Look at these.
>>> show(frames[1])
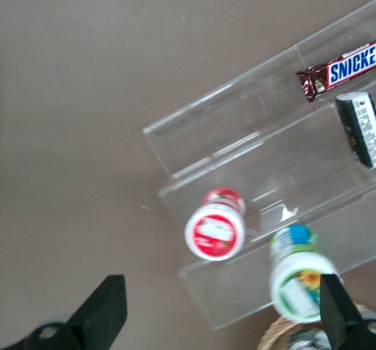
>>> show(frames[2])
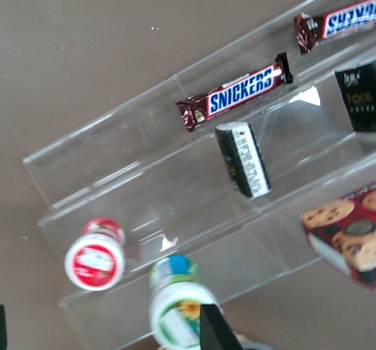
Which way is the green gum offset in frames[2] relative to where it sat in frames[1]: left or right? left
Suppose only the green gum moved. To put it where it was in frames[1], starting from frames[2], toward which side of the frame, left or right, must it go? right
